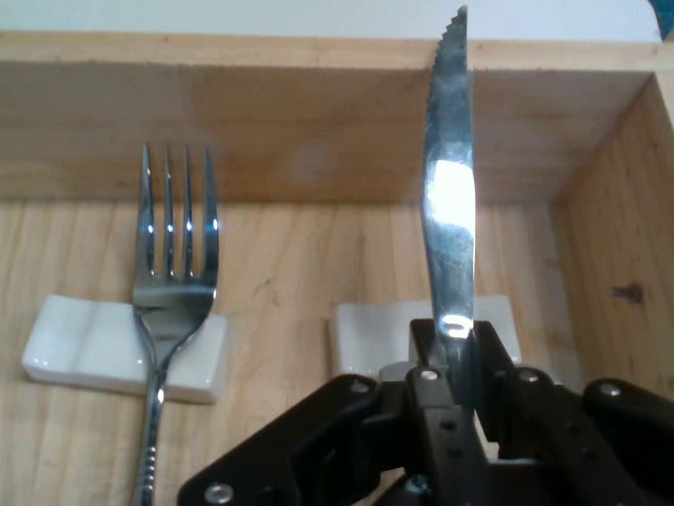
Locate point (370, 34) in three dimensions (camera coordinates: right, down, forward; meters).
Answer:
(0.020, -0.134, 0.393)

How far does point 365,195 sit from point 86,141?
12.3 cm

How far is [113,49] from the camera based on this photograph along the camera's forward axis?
0.747 feet

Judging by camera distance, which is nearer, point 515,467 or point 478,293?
point 515,467

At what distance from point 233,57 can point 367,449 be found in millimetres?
151

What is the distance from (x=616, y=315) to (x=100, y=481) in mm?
209

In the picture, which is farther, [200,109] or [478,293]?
[478,293]

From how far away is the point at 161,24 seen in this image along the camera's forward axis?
38.8 cm

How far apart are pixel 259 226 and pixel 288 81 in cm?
8.3

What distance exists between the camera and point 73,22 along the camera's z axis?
385 millimetres

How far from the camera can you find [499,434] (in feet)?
0.478

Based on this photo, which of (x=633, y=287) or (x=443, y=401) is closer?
(x=443, y=401)

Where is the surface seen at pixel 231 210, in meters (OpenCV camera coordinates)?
(-0.050, -0.020, 0.300)

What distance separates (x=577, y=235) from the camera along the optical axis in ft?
0.953

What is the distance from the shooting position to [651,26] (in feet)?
1.350

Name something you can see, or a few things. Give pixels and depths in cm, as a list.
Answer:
- fork [175, 295]: 24.8 cm
- knife [451, 199]: 18.1 cm

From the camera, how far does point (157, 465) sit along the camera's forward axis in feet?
0.798

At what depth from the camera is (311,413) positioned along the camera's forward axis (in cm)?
12.7
